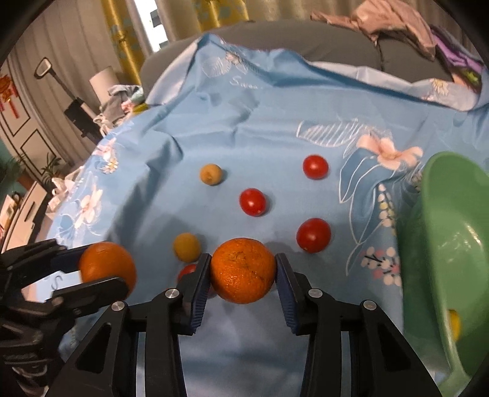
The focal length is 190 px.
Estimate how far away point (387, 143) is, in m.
0.20
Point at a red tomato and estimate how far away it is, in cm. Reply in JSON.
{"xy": [313, 236], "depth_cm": 14.0}
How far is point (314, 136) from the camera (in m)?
0.21
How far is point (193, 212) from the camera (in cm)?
20.7
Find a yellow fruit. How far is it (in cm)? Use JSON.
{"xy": [187, 250], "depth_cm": 16.0}
